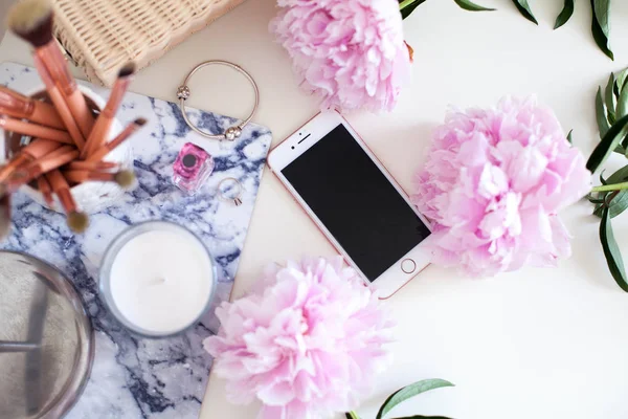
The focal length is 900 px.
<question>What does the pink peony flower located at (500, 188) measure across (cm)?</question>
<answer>12.6</answer>
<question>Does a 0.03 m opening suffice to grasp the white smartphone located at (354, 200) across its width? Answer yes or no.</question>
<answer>No.</answer>
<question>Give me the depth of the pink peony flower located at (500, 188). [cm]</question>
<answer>59.8</answer>
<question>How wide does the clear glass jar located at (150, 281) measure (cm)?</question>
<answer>8.0</answer>
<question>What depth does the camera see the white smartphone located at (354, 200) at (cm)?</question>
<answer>68.8</answer>
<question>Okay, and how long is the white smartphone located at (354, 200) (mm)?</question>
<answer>141</answer>
